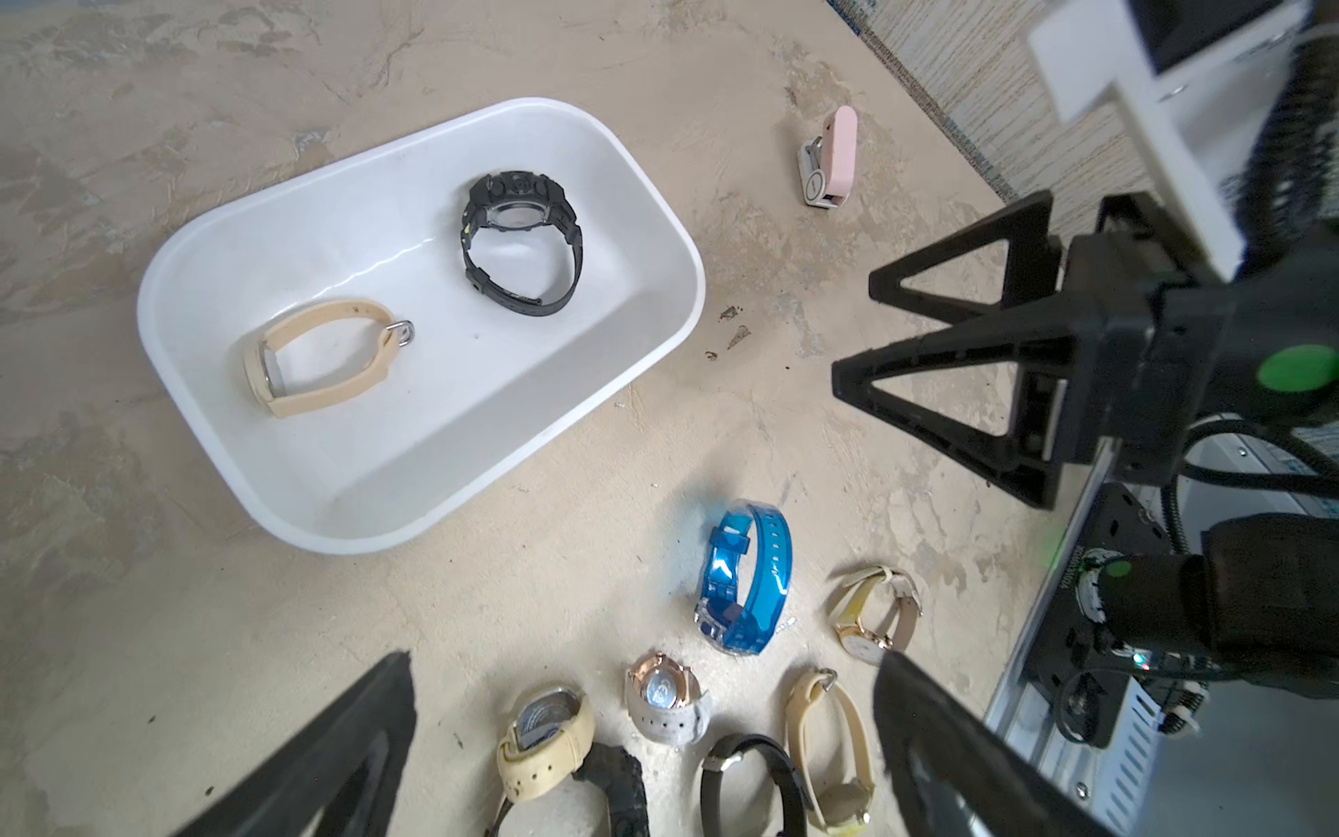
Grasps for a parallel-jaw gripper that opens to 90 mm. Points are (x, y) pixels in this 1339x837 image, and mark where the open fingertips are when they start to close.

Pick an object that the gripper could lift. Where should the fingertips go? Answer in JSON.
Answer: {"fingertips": [[506, 377], [581, 476]]}

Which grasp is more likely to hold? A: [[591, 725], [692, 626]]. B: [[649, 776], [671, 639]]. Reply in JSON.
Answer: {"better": "B", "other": "slips"}

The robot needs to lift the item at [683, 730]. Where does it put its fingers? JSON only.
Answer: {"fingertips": [[660, 757], [670, 654]]}

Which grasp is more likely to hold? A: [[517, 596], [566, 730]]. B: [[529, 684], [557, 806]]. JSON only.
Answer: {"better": "B", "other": "finger_hits_object"}

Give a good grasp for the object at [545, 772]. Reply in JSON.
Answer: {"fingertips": [[521, 672], [567, 818]]}

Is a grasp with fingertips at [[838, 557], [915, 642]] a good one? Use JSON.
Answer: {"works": true}

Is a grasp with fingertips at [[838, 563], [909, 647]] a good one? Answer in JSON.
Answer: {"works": true}

